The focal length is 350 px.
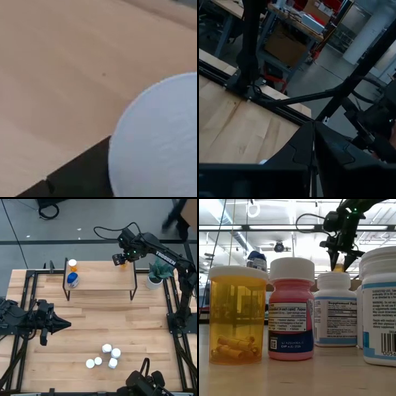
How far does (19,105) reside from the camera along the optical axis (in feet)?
0.643

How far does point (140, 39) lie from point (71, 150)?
0.068 meters

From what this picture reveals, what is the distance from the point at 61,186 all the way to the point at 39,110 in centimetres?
12.1

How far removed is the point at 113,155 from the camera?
0.285ft

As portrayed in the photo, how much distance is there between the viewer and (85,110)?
0.609 ft

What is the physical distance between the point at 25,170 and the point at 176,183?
126mm

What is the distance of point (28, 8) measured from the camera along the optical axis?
7.67 inches

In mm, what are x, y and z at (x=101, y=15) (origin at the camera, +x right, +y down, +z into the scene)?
(2, -43, 183)

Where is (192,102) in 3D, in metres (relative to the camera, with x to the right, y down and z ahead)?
(0.023, 0.001, 0.082)

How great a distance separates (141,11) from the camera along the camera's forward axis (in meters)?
0.177

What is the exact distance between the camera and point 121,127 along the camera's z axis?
0.087 metres

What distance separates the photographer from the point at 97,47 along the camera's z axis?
184 mm

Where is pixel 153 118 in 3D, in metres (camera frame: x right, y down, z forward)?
(0.014, 0.005, 0.085)

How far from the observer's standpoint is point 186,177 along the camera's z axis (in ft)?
0.267

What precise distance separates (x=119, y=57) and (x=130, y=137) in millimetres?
100

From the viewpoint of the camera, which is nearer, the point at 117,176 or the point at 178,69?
the point at 117,176

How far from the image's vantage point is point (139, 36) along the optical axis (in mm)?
178

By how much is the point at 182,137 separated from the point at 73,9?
12.4 cm

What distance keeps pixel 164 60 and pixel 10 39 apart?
0.084 meters
